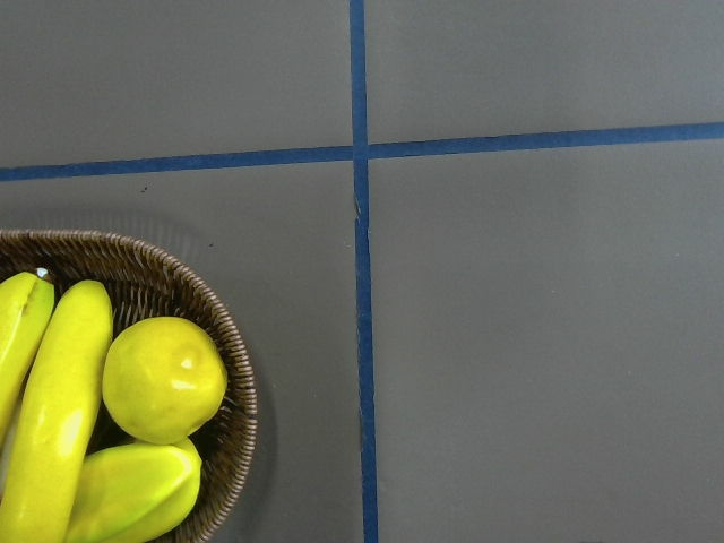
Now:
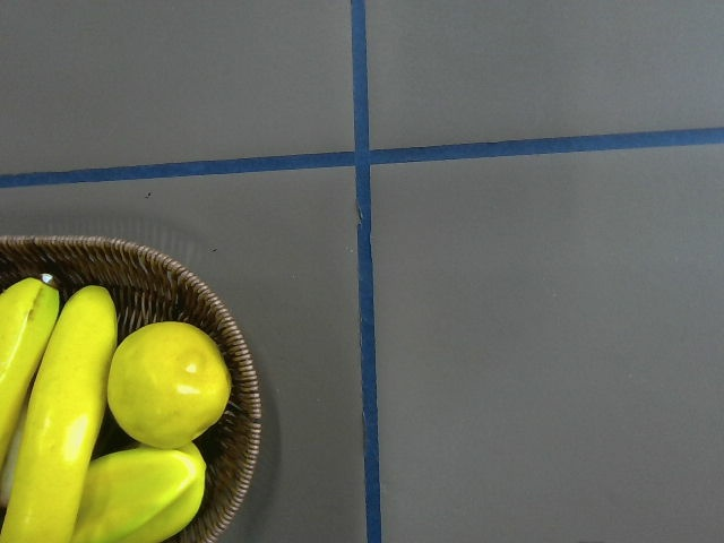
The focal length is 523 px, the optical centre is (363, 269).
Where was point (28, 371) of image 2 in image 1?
[23, 365]
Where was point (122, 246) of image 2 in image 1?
[118, 240]
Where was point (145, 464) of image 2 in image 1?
[140, 459]
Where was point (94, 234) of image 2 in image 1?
[89, 228]
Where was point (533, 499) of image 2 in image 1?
[531, 496]
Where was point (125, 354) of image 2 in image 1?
[119, 349]
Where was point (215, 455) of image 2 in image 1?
[211, 450]
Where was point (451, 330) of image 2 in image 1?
[449, 327]
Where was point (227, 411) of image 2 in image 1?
[223, 406]
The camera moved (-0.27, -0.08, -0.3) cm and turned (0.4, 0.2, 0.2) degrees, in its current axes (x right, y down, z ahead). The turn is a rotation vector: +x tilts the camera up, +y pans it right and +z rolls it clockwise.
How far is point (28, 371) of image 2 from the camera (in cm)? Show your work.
Same point in image 1: (23, 365)
Lens distortion: small
Corrected for the turn = (23, 365) rotated by (-0.4, -0.2, -0.2) degrees = (20, 370)
Disparity in x = 20 - 28 = -8 px, too small to triangulate
Depth ≈ 30.9 cm
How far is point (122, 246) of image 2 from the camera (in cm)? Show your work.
Same point in image 1: (118, 240)
Lens distortion: small
Corrected for the turn = (118, 240) rotated by (-0.4, -0.2, -0.2) degrees = (116, 244)
Disparity in x = 116 - 122 = -6 px, too small to triangulate
Depth ≈ 34.0 cm
